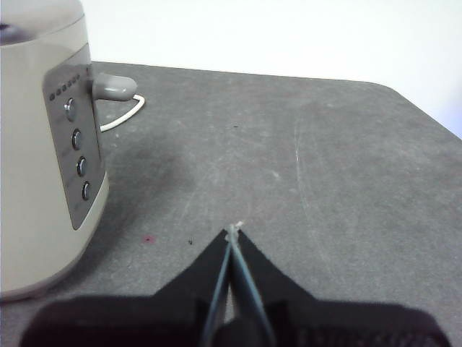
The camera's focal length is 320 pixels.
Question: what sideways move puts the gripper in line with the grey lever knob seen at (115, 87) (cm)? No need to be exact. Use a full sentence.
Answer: The arm's lateral step to align the jaws with the grey lever knob seen at (115, 87) is 9 cm to the left.

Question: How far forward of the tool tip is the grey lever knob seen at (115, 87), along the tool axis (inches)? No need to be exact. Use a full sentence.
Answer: Ignoring sideways offset, the grey lever knob seen at (115, 87) is ahead of the fingertips along the gripper's pointing direction by 5 in.

